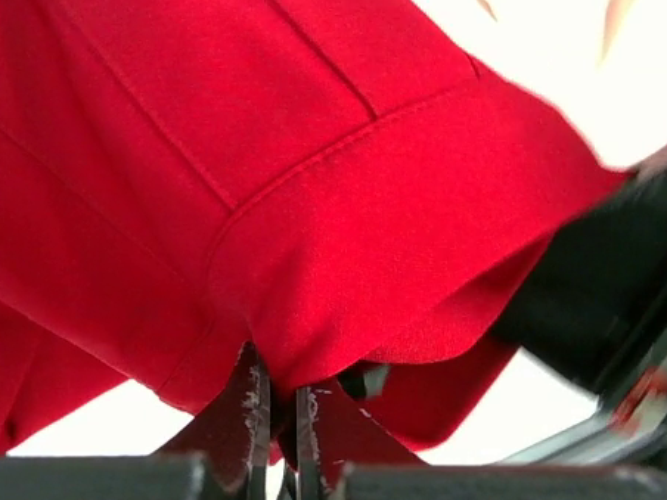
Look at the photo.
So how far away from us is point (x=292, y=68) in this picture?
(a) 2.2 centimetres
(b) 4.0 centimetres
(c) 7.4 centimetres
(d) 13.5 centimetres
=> (d)
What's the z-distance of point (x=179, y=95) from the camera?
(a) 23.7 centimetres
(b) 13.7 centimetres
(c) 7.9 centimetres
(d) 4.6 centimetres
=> (b)
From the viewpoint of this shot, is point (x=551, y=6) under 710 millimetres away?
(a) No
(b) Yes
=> (b)
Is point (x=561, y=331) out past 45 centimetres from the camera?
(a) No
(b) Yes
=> (a)
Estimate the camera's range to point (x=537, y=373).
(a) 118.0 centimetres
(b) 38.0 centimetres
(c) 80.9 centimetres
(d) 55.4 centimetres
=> (b)
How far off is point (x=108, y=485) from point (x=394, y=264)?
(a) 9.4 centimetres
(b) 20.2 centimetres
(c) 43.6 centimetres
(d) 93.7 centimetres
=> (a)
